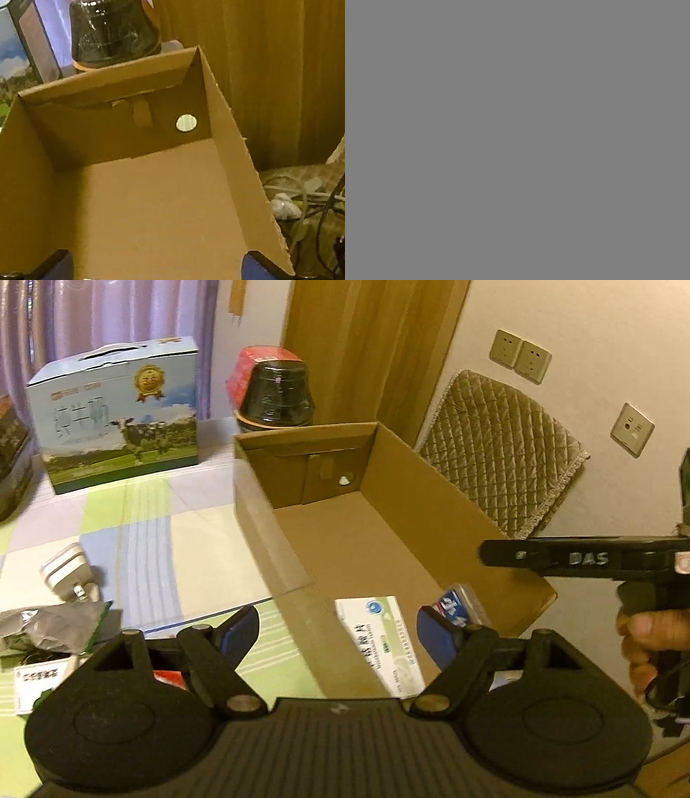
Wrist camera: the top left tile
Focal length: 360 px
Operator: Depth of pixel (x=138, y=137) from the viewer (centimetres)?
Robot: 43.9 centimetres.
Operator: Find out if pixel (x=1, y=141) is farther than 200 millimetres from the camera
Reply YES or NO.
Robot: YES.
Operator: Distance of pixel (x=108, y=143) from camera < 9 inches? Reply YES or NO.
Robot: NO.
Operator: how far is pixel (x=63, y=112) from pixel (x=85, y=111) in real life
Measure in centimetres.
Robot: 2.5 centimetres.
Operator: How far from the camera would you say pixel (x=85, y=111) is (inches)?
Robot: 15.9 inches.
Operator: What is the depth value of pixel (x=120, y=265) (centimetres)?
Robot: 34.3 centimetres.
